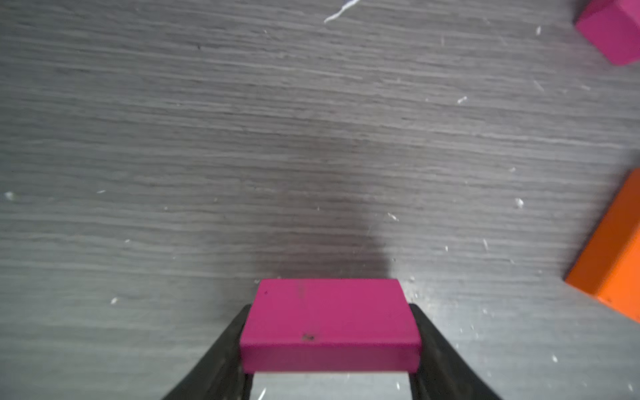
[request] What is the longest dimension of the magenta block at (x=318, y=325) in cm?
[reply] The true length of the magenta block at (x=318, y=325), not its pixel size, is 5.6 cm.
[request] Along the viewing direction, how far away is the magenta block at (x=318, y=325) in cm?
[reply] In camera coordinates, the magenta block at (x=318, y=325) has a depth of 7.2 cm.
